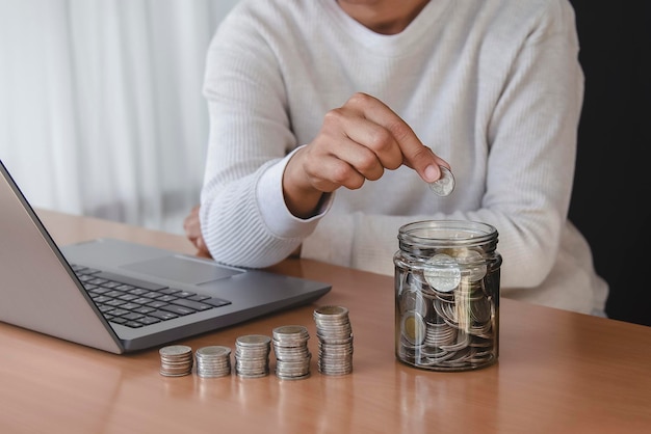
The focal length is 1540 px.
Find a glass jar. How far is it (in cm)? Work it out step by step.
Pixel: (447, 295)
Opposite edges: (447, 220), (447, 370)
Size in pixels = 370 - 220 = 150 px
Actual size ≈ 9.3 cm
Depth = focal length × actual size / size in pixels = 1540 × 9.3 / 150 = 95.5 cm
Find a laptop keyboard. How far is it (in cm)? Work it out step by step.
Pixel: (140, 298)
Opposite edges: (78, 277), (230, 302)
Size in pixels = √((230 - 78)² + (302 - 277)²) = 154 px
Actual size ≈ 10.8 cm
Depth = focal length × actual size / size in pixels = 1540 × 10.8 / 154 = 108.0 cm
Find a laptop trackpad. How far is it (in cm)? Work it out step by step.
Pixel: (183, 269)
Opposite edges: (123, 266), (241, 272)
Size in pixels = √((241 - 123)² + (272 - 266)²) = 118 px
Actual size ≈ 9.2 cm
Depth = focal length × actual size / size in pixels = 1540 × 9.2 / 118 = 120.1 cm
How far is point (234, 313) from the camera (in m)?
1.049
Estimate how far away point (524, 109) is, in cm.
132.3
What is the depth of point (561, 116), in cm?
132.2
